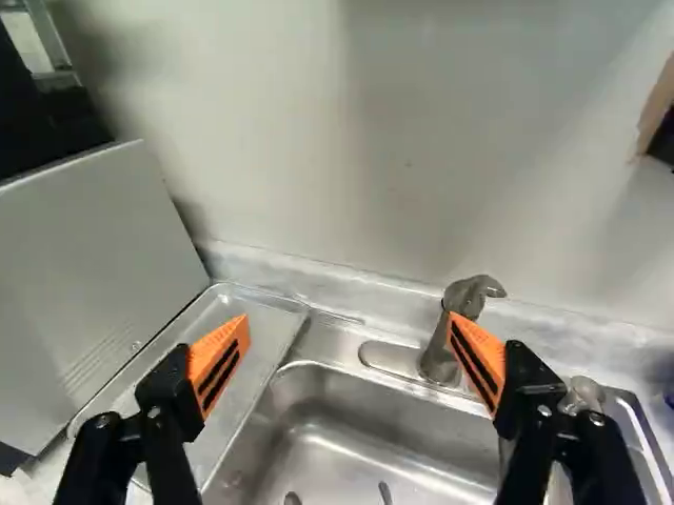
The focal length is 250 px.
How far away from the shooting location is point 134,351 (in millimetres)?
413

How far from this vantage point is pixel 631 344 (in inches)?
14.64

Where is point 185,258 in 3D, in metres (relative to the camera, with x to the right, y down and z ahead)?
(-0.304, -0.008, 0.475)

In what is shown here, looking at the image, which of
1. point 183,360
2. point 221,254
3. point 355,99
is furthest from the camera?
point 221,254

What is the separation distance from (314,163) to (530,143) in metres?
0.28

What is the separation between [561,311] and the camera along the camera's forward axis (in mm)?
403

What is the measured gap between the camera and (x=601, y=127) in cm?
25.7

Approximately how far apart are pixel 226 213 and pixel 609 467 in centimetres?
55.3

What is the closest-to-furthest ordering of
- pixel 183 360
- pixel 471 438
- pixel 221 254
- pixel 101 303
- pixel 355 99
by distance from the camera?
1. pixel 183 360
2. pixel 355 99
3. pixel 101 303
4. pixel 471 438
5. pixel 221 254

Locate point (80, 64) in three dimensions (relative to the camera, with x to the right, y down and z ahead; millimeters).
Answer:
(-437, -326, 390)

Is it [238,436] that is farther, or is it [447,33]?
[238,436]

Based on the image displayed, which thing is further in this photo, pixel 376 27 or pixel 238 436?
pixel 238 436

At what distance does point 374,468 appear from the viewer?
1.588 feet

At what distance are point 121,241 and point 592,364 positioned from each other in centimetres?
76.9

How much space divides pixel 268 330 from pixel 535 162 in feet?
1.61

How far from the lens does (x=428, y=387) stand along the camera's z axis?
40.6cm

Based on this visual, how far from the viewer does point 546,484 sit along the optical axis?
0.08m

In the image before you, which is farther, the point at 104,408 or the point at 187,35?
the point at 104,408

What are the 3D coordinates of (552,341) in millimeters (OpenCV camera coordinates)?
(342, 131, 412)

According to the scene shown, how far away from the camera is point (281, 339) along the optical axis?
469 millimetres

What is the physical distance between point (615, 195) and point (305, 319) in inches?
19.58

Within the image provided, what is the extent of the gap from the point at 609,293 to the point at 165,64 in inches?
28.67

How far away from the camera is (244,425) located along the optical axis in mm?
350
